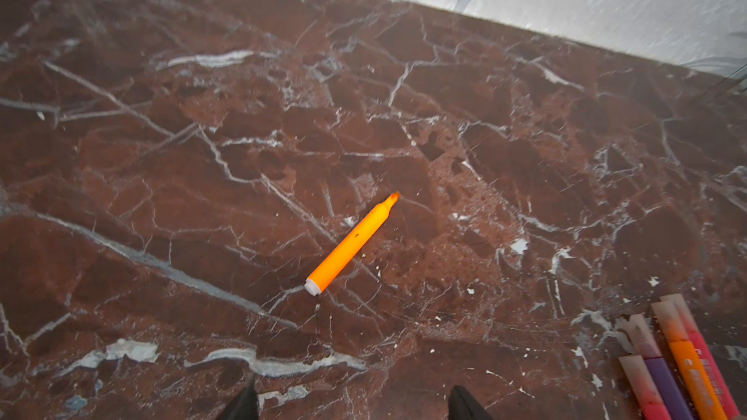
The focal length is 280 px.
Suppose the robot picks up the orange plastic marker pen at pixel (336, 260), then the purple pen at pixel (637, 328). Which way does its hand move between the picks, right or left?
Right
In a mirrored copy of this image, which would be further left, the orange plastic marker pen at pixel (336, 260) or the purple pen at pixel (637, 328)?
The purple pen
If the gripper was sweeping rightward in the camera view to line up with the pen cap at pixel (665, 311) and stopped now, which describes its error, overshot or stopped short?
Stopped short
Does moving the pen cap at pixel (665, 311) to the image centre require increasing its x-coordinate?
No
